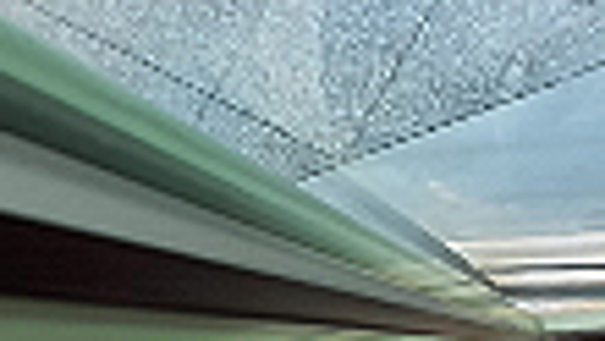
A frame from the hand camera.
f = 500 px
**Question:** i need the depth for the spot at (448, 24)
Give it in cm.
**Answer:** 108.6 centimetres.

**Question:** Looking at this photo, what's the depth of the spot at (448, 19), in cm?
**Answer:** The camera is 108.8 centimetres from the spot at (448, 19).

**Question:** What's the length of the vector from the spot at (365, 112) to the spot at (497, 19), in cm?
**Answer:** ~34.2 centimetres

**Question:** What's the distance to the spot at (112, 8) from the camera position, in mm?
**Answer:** Roughly 1625 millimetres.

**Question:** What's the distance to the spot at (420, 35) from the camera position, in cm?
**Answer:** Maybe 111.7 centimetres.

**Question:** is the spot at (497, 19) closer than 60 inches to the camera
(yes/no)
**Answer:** yes

